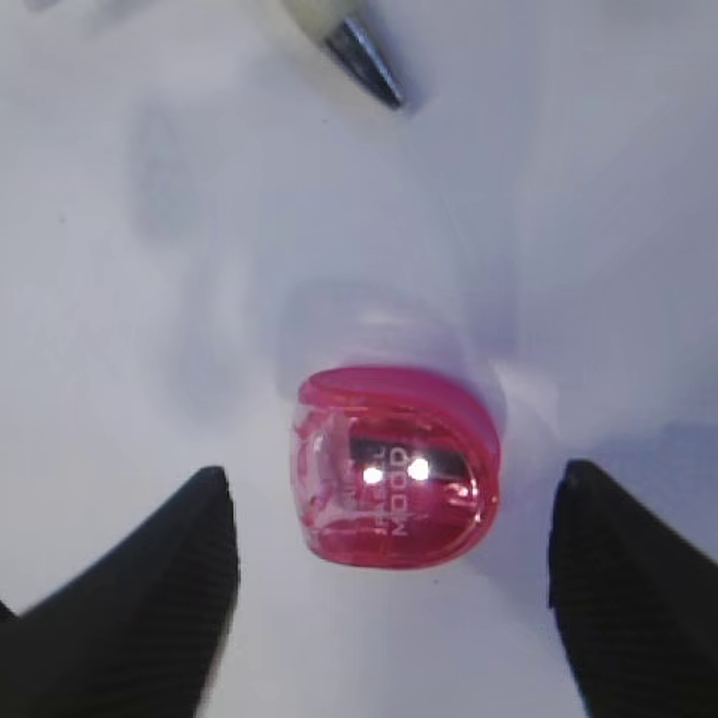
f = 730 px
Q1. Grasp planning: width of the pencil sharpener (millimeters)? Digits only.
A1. 40

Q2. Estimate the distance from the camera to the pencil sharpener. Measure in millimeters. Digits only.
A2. 138

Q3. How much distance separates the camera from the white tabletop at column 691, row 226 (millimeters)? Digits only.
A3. 133

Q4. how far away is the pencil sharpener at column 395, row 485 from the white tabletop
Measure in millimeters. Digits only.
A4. 72

